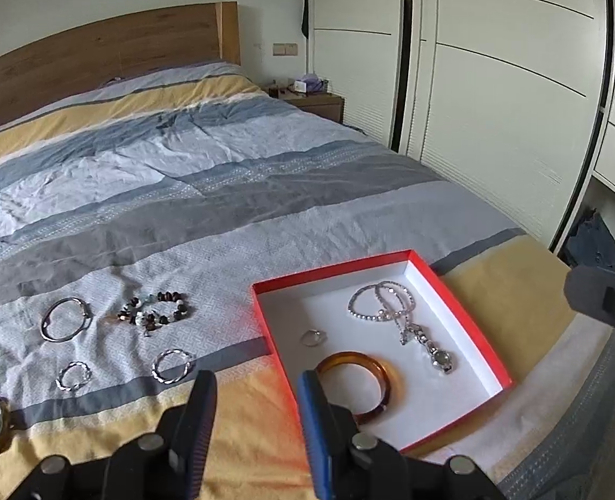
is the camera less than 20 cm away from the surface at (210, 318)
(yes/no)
No.

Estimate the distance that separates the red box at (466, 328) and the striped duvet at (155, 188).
56.3 cm.

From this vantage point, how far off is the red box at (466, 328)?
32.3 cm.

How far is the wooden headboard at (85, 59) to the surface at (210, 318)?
168.8 cm.

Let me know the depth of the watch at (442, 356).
31.4 cm.

